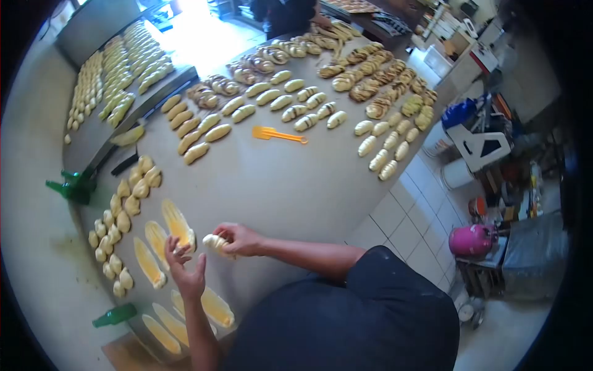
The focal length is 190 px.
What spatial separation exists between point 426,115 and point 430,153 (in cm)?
112.0

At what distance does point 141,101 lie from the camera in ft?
1.895

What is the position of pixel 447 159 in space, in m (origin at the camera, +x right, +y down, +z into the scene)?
(1.699, -0.289, 1.439)

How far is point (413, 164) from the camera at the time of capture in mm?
1525

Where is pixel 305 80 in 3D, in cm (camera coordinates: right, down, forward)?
(8.9, -47.9, 75.8)

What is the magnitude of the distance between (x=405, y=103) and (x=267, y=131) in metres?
0.641

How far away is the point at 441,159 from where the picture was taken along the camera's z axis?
1.466 meters

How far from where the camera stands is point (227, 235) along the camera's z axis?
0.488 metres

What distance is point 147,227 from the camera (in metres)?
0.529

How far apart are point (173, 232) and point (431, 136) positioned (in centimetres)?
208.7

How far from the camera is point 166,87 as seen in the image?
0.635 m

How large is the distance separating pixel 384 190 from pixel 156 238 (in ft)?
2.732

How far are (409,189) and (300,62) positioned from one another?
1.422 metres

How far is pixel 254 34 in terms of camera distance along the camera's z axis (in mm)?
2728

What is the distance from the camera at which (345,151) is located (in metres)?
0.641

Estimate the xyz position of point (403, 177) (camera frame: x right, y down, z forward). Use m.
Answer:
(1.090, -0.091, 1.509)

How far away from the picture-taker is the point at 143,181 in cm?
54.9

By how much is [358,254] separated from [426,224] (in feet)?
5.234
